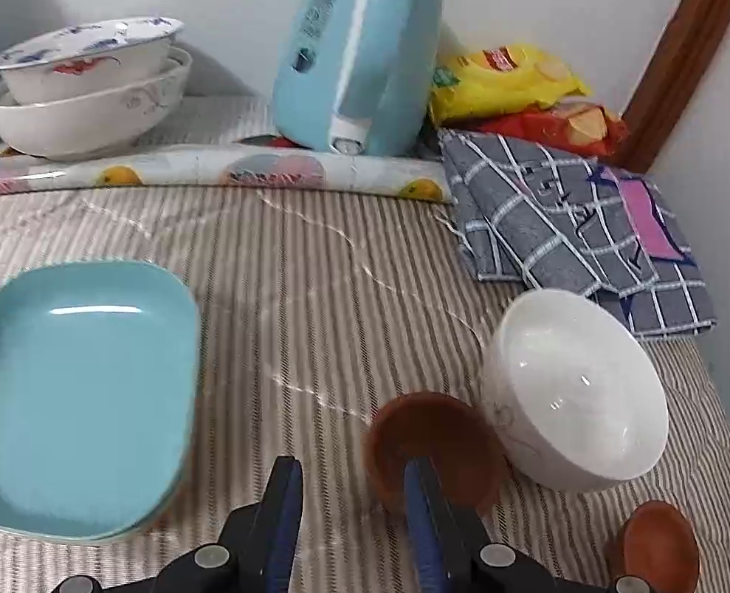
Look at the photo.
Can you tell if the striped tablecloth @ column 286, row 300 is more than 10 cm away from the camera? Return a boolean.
True
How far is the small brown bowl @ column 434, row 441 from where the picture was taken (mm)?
That's 229 mm.
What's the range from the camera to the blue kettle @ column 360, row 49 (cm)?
Its depth is about 27.7 cm.
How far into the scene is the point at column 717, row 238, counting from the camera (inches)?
That's 18.1 in.
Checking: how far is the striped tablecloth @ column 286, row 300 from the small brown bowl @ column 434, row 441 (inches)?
Best guess: 5.0 in.
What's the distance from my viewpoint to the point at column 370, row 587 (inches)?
About 7.2 in from the camera.
